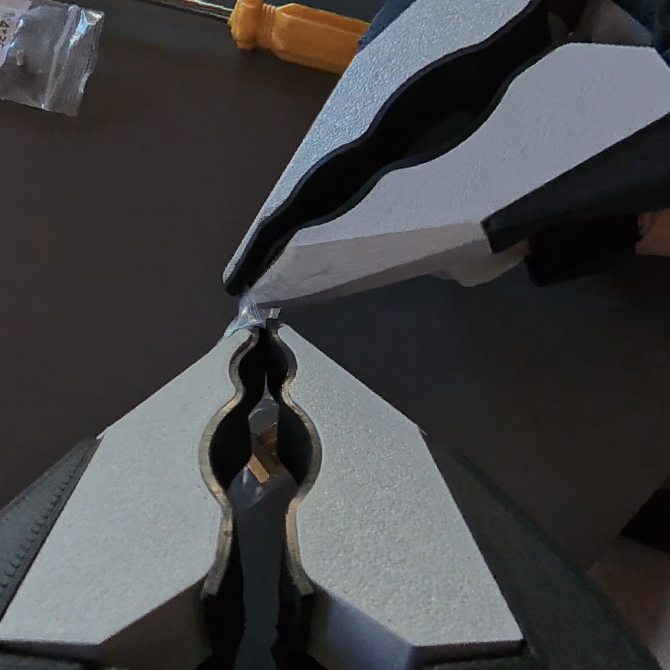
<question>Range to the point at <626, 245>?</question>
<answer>Roughly 143 mm.</answer>
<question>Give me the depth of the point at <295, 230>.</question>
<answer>Roughly 137 mm.</answer>
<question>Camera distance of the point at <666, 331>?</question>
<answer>Roughly 205 mm.</answer>
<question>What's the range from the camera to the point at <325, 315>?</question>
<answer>Roughly 176 mm.</answer>
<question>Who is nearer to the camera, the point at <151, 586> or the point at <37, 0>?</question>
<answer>The point at <151, 586>.</answer>
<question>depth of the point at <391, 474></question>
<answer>Roughly 88 mm.</answer>
